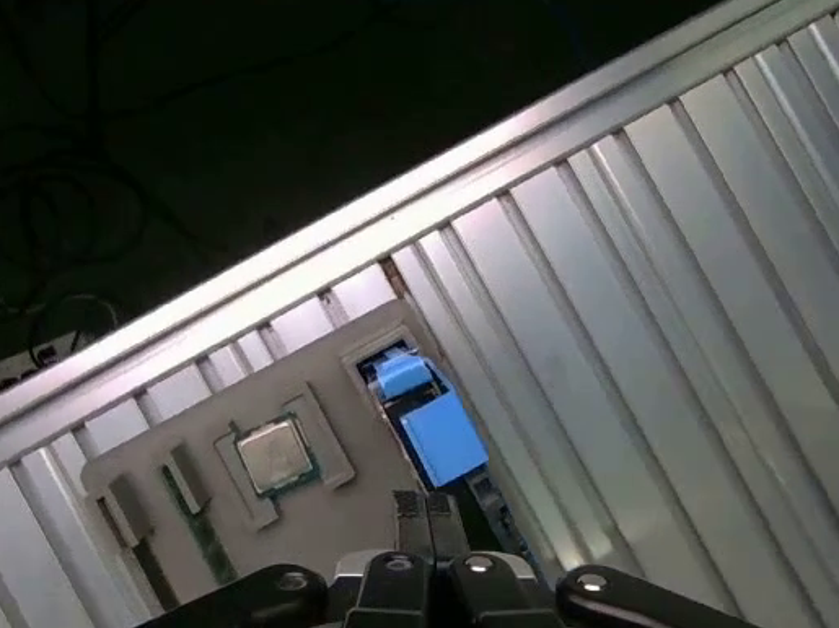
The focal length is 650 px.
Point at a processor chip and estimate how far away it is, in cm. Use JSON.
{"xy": [274, 451], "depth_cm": 34.7}
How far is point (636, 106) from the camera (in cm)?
38.4
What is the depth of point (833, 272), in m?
0.386
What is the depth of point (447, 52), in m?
1.223
